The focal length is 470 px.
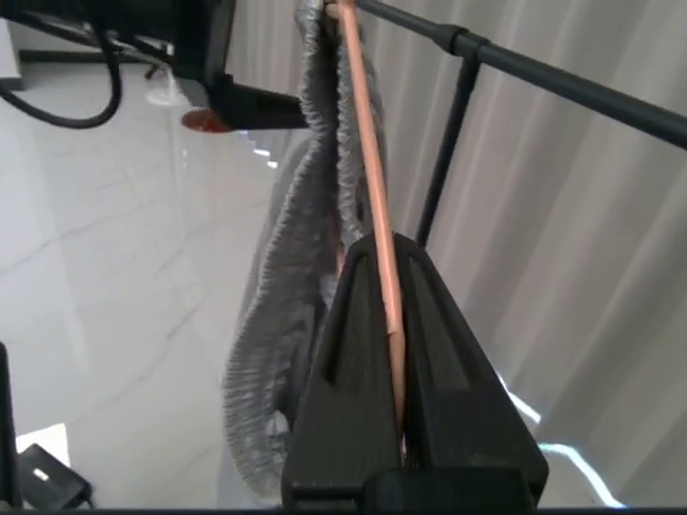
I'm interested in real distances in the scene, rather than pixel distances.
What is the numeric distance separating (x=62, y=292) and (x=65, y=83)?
2.18 m

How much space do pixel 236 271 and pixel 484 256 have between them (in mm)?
961

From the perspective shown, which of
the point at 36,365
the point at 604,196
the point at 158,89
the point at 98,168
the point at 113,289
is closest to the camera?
the point at 604,196

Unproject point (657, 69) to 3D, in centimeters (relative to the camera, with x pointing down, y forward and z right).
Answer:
(-38.9, 93.6, 64.9)

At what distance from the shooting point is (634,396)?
1.20 meters

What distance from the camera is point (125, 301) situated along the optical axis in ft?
5.36

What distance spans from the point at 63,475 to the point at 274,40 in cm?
211.8

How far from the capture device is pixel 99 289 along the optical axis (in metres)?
1.66

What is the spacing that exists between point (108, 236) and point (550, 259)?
1.68 metres

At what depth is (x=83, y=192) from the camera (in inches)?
84.26

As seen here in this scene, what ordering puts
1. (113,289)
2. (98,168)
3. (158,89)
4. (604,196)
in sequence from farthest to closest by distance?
(158,89) → (98,168) → (113,289) → (604,196)

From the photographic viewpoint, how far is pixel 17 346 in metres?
1.40

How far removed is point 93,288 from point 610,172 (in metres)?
1.68

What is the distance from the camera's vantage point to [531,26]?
1140 millimetres

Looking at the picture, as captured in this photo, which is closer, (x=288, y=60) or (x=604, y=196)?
(x=604, y=196)

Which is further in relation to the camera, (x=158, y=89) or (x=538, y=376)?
(x=158, y=89)

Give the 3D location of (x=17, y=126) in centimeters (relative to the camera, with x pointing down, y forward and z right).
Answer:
(-73.9, 256.4, -183.4)

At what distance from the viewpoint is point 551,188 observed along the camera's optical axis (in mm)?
1286

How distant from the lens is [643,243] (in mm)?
1097

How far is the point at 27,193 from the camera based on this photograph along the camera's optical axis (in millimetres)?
2063

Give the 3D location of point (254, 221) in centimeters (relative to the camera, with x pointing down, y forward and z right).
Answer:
(-17.3, 215.4, -41.8)

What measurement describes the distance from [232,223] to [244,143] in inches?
34.48

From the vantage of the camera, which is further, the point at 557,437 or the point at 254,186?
the point at 254,186
